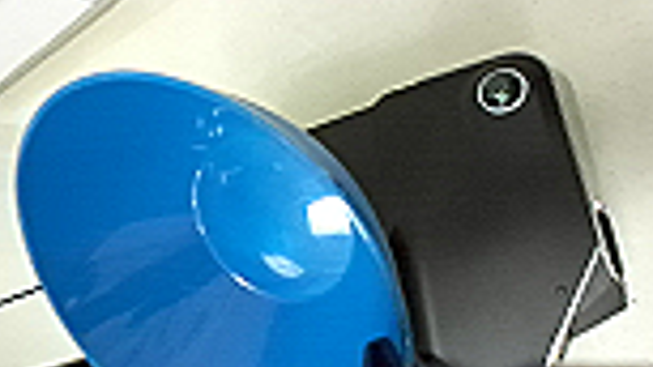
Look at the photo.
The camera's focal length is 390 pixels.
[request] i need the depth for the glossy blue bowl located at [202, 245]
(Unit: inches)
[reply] Roughly 8.1 in from the viewpoint.
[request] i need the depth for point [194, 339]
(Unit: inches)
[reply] Roughly 7.6 in from the viewpoint.
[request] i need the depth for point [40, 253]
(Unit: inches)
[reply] Roughly 7.0 in from the viewpoint.
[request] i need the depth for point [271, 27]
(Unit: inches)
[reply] Roughly 40.4 in from the viewpoint.
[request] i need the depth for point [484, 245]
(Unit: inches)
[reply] Roughly 17.1 in from the viewpoint.
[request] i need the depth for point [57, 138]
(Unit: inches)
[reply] Roughly 6.5 in from the viewpoint.
